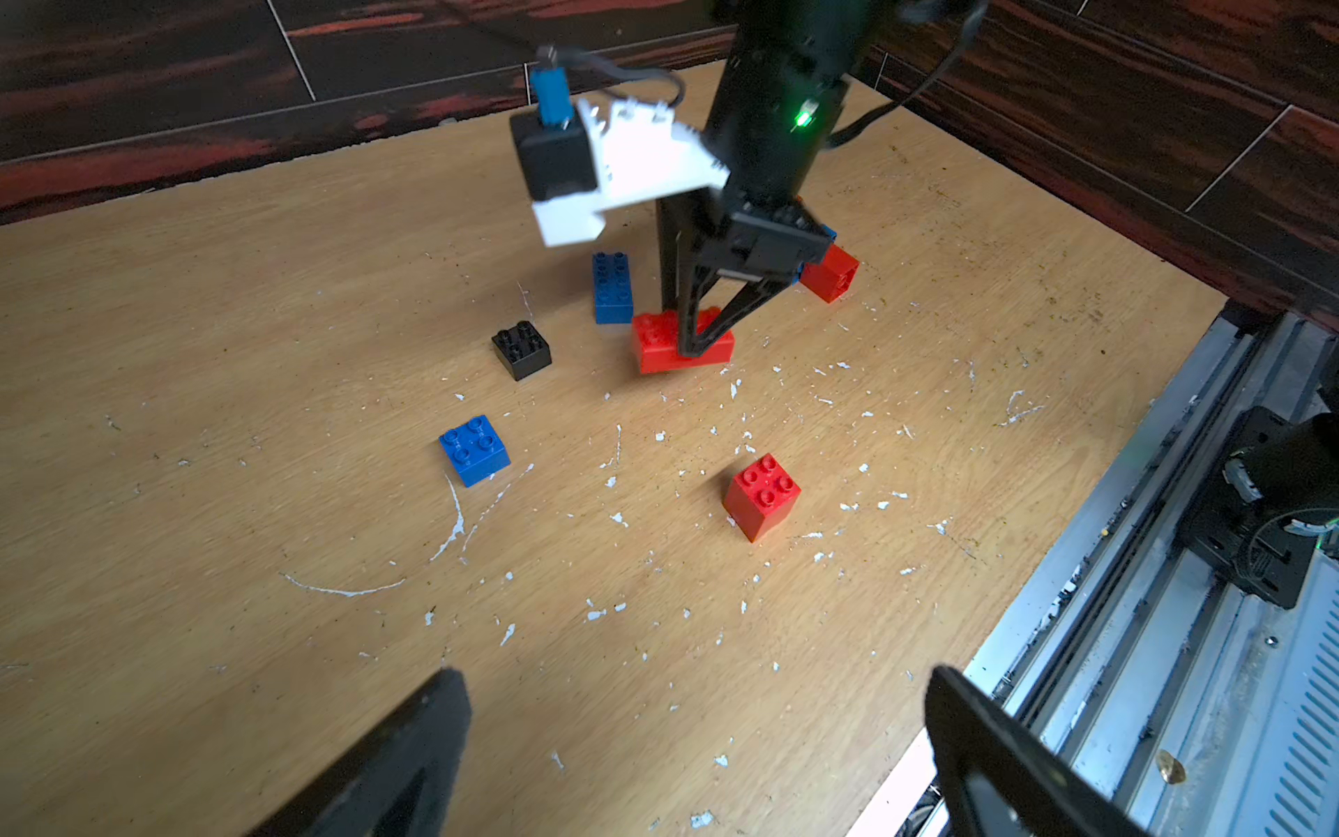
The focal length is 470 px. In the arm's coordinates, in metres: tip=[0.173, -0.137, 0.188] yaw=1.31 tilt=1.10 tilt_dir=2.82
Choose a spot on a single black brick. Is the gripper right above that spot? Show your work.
Single black brick: pixel (522, 349)
Going straight down, the gripper lands at: (642, 748)
Error right in the picture ≈ -0.104 m
Error up in the picture ≈ 0.233 m
Picture right, in the arm's axes = (cos(yaw), sin(yaw)) = (cos(1.31), sin(1.31)) = (0.258, 0.966)
Picture up, in the arm's axes = (-sin(yaw), cos(yaw)) = (-0.966, 0.258)
Move = error right × picture right + error up × picture up = -0.104 × (0.258, 0.966) + 0.233 × (-0.966, 0.258) = (-0.252, -0.040) m
New position = tip + move = (0.173, -0.137) + (-0.252, -0.040) = (-0.079, -0.177) m
Distance to move = √((-0.252)² + (-0.040)²) = 0.255 m
Lined up (within 0.02 m)? 0.255 ≥ 0.02, so no
